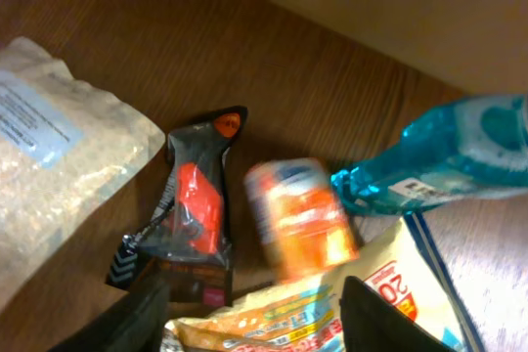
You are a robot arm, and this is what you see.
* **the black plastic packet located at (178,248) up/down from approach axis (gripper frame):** Down by 2.1 in.
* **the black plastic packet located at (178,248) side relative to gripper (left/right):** Left.
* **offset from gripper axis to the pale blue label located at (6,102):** Left by 6.2 in, then up by 1.2 in.
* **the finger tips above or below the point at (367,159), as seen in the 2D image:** Below.
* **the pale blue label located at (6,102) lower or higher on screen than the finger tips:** Higher.
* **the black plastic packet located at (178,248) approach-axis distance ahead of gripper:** 3.6 in.
